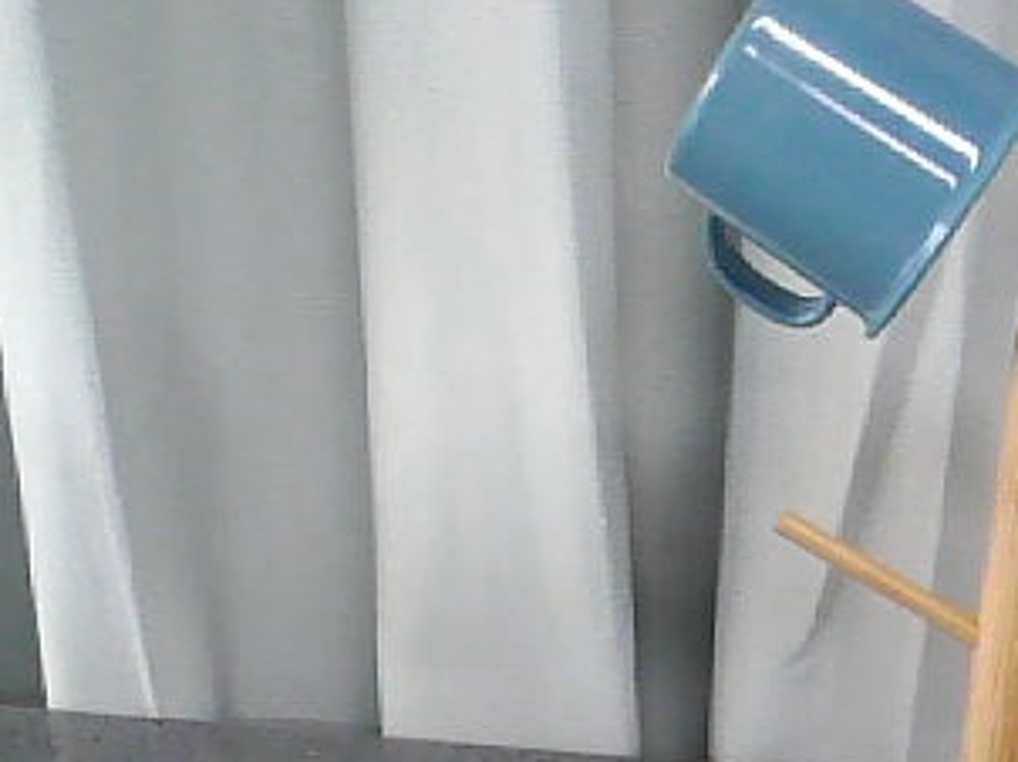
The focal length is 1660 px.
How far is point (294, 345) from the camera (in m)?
0.62
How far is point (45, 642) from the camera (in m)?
0.66
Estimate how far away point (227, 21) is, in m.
0.57
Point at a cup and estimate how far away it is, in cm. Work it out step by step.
Pixel: (854, 123)
Edge pixels: (715, 68), (956, 228)
Size in the image = √((956 - 715)² + (228 - 68)²) = 289 px
Real size ≈ 6.7 cm
Depth = focal length × real size / size in the image = 1660 × 6.7 / 289 = 38.5 cm
